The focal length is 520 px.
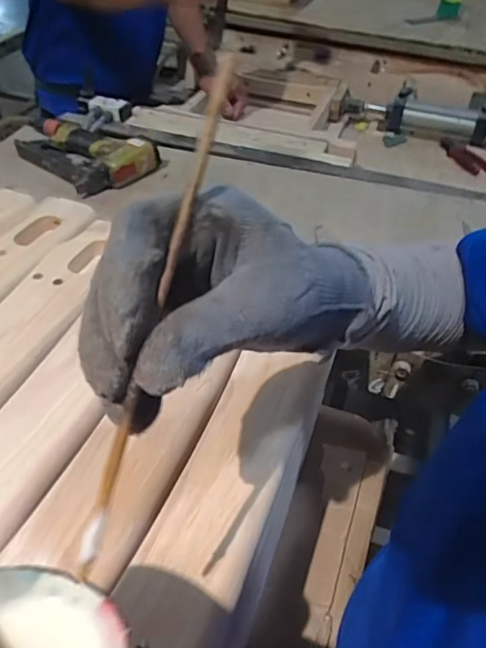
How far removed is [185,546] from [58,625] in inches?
4.65

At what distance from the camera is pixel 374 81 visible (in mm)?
1265

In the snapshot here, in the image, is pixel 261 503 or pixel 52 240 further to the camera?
pixel 52 240

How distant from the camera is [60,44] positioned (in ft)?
3.917

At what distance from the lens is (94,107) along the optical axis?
104.0cm

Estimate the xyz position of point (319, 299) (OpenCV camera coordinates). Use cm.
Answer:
(3.2, -1.0, 21.9)

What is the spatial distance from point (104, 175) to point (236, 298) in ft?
2.052

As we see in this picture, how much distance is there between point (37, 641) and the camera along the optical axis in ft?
0.663

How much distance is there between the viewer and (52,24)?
113.9cm

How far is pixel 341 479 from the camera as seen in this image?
58.3 centimetres

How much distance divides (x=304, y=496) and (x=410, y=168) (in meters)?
0.864

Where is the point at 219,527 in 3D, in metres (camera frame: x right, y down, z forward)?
(-0.015, 0.131, 0.327)

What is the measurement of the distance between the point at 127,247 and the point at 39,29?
1.203 m

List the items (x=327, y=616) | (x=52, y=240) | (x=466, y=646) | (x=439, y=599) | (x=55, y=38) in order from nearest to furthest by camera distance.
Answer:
(x=466, y=646), (x=439, y=599), (x=327, y=616), (x=52, y=240), (x=55, y=38)

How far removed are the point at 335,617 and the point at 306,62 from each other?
4.102 ft

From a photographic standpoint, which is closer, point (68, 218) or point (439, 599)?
point (439, 599)

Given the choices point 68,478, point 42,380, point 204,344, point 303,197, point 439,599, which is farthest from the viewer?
point 303,197

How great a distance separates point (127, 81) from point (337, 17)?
610mm

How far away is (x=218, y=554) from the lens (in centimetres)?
31.5

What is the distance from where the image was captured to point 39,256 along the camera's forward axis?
0.527m

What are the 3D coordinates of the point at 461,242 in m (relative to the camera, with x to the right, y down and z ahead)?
(0.154, -0.057, 0.363)

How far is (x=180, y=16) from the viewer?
1189mm

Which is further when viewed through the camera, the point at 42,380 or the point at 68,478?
the point at 42,380
